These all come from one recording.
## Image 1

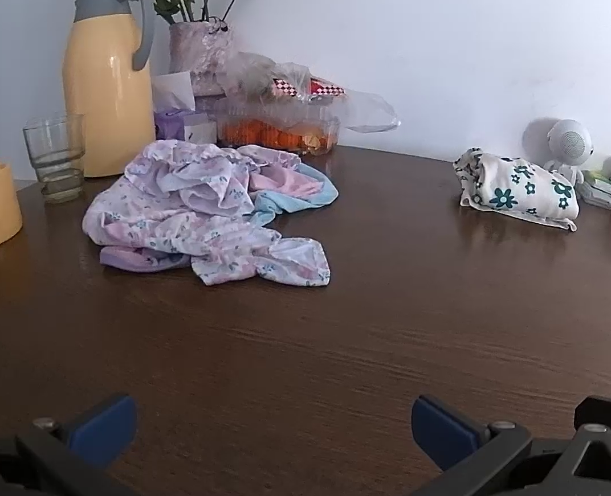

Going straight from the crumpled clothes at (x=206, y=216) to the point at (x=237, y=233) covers 2.2 inches.
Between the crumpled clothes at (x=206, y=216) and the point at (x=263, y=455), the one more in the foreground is the point at (x=263, y=455).
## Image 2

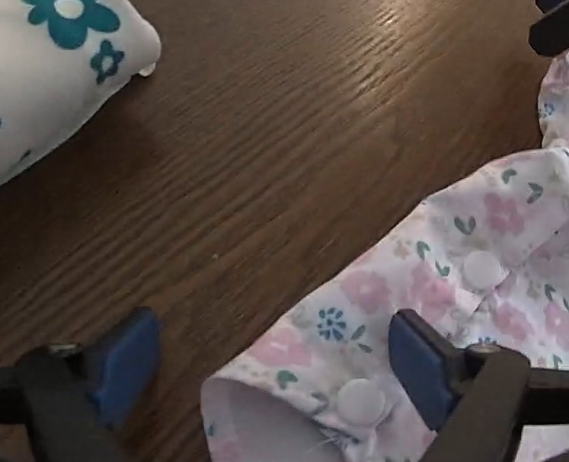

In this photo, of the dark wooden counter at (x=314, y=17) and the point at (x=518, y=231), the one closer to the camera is the point at (x=518, y=231).
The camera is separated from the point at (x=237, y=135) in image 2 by 8.3 inches.
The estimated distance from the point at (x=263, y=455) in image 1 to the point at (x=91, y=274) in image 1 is 9.0 inches.
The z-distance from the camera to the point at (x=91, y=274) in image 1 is 12.8 inches.
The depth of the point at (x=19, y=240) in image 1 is 15.2 inches.
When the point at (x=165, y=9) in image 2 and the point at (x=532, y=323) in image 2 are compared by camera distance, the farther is the point at (x=165, y=9) in image 2.
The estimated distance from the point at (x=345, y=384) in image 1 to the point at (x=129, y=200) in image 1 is 11.2 inches.
